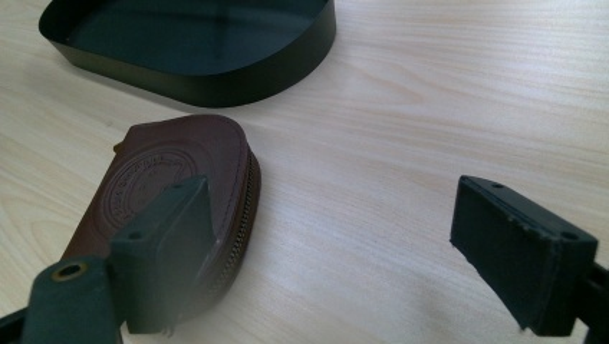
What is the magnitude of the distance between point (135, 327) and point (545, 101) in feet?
0.696

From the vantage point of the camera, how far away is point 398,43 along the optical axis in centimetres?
21.9

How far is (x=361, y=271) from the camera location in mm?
141

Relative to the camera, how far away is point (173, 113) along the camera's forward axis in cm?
22.5

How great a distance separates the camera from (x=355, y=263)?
0.144 m

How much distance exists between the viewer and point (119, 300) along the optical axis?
6.5cm

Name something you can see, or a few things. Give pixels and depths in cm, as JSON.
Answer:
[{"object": "pouch", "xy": [173, 168], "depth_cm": 16.1}]

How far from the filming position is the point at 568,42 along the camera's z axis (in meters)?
0.190

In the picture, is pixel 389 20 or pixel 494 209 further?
pixel 389 20

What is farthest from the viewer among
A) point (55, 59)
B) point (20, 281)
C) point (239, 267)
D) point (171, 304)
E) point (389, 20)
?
point (55, 59)

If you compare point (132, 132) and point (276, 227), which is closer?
point (276, 227)

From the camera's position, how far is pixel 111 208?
0.153 m

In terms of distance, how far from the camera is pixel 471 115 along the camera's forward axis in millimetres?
175

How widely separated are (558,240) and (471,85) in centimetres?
15.1

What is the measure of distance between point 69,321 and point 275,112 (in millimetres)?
170

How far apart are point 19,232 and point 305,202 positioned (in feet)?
0.587

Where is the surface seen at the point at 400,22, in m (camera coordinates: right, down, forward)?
(0.072, -0.112, 0.232)

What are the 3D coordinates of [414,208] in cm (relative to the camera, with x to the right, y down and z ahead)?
(5.4, 1.8, 15.3)
